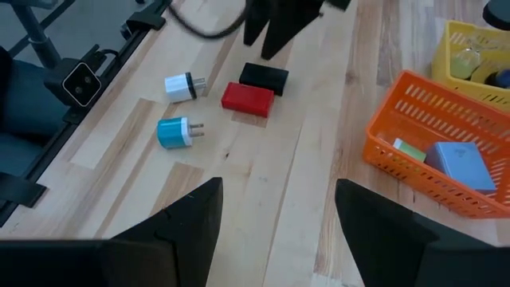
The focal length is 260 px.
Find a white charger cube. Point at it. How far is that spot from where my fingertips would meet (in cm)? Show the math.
Where the fingertips would meet: at (280, 189), depth ~ 10.9 cm
White charger cube: at (179, 86), depth ~ 32.9 cm
Ahead = object depth - fingertip depth = 32.9 - 10.9 = 22.0 cm
Right of the fingertips ~ -10.6 cm
Down from the fingertips ~ -9.4 cm
Distance = sqrt(ahead**2 + right**2 + down**2) = sqrt(22.0**2 + (-10.6)**2 + (-9.4)**2) = 26.2 cm
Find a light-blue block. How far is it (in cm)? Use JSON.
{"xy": [458, 163], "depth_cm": 27.1}
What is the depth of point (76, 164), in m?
0.304
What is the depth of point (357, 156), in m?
0.309
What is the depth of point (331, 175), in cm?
29.7
